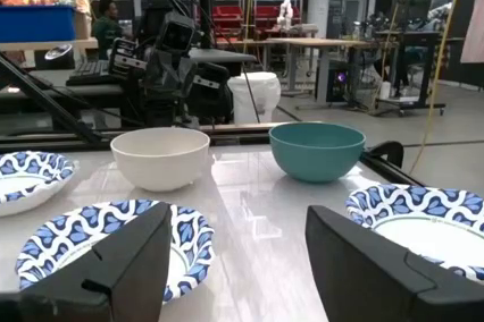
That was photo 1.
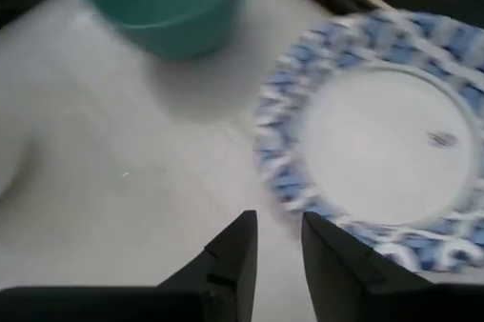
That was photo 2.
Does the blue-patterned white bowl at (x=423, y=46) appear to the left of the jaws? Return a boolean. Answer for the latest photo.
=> false
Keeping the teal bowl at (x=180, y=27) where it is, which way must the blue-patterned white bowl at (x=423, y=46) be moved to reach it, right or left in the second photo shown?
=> left
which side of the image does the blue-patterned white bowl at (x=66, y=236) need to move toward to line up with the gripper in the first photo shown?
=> right
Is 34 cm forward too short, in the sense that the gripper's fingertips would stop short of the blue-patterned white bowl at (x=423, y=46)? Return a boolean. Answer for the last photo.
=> false
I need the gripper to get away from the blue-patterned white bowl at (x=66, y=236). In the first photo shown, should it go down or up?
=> up
